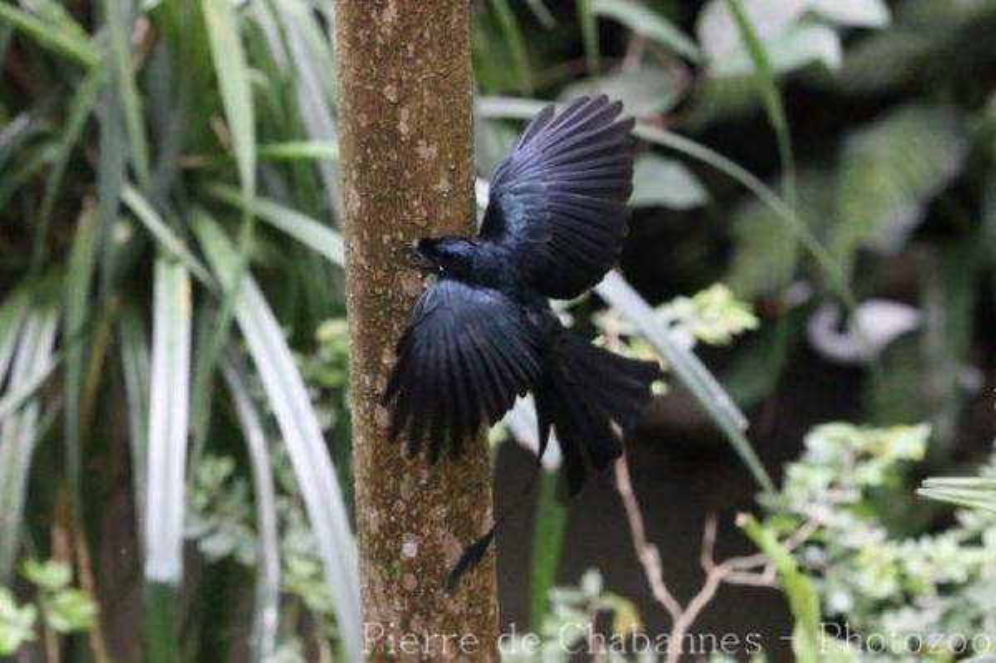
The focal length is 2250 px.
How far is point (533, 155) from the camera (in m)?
1.61
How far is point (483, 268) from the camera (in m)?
1.51
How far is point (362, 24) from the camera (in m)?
1.52
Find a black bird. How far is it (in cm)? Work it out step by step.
Pixel: (512, 301)
Edge pixels: (455, 454), (588, 98)
Apparent size = sqrt((588 - 455)^2 + (454 - 98)^2) = 380 px
True size: about 26.0 cm
Distance from the camera = focal length * true size / apparent size = 2250 * 26.0 / 380 = 153.9 cm
